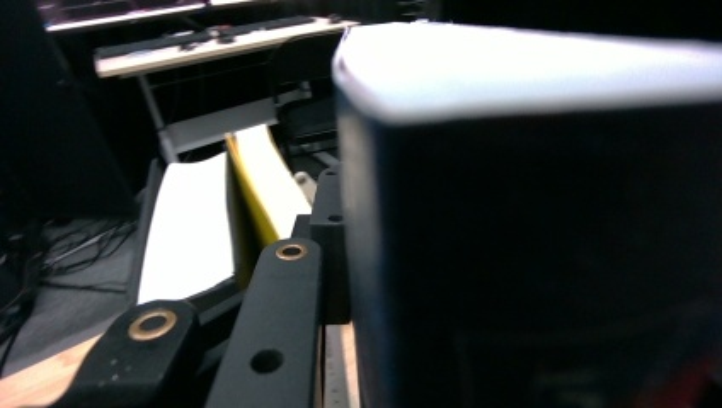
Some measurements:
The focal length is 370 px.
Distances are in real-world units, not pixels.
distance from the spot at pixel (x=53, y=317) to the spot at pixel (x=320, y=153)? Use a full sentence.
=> The segment joining the spot at pixel (x=53, y=317) and the spot at pixel (x=320, y=153) has a length of 130 cm.
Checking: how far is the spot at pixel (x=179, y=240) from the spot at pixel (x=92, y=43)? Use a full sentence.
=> In the real scene, the spot at pixel (x=179, y=240) and the spot at pixel (x=92, y=43) are separated by 173 cm, point to point.
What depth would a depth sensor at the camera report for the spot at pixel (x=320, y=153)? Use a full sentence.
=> The depth at the spot at pixel (x=320, y=153) is 200 cm.
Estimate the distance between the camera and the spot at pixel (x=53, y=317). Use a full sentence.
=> The camera sees the spot at pixel (x=53, y=317) at a depth of 129 cm.
